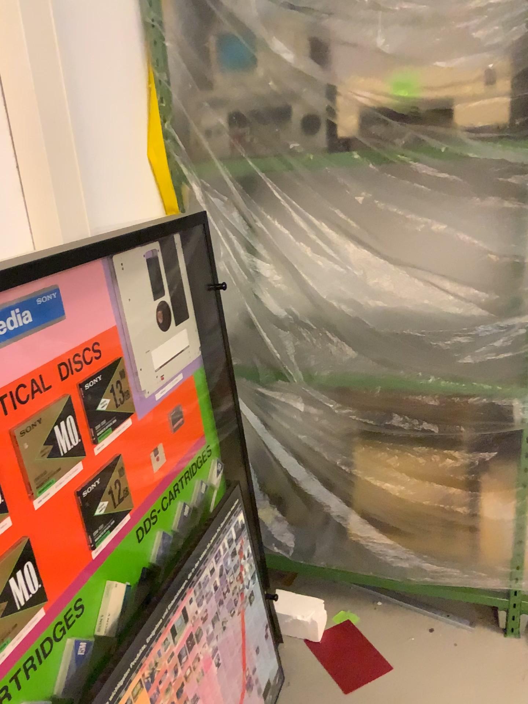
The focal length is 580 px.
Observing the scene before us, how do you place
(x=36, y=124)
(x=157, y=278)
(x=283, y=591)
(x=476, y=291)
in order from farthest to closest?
(x=283, y=591) > (x=476, y=291) > (x=157, y=278) > (x=36, y=124)

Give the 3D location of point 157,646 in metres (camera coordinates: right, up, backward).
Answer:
(-0.22, -0.63, -1.22)

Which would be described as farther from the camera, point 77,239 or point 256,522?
point 256,522

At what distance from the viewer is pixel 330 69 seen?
1.55m

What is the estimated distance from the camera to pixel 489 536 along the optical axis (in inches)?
67.5

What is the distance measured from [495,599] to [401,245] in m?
1.22

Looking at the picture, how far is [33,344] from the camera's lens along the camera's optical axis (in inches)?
42.0

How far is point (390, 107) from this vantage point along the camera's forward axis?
158cm

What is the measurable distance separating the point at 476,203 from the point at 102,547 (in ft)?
3.96

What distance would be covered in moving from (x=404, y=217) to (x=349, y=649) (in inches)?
54.4

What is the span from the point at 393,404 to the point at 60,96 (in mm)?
1199

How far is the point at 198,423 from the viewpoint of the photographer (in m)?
1.69

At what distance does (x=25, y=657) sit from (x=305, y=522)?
119 centimetres

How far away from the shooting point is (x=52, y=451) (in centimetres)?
109

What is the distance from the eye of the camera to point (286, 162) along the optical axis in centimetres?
165

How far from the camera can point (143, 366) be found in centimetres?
139

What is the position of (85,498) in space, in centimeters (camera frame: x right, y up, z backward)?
(-36, -31, -118)

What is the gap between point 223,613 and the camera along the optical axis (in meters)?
1.50

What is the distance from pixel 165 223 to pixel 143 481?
2.02 ft

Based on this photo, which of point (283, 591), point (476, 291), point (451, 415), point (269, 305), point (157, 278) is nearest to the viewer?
point (157, 278)

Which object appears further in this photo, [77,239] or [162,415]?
[162,415]

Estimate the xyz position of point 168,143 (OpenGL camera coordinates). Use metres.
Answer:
(-0.28, 0.59, -1.72)

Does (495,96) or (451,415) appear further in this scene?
(451,415)
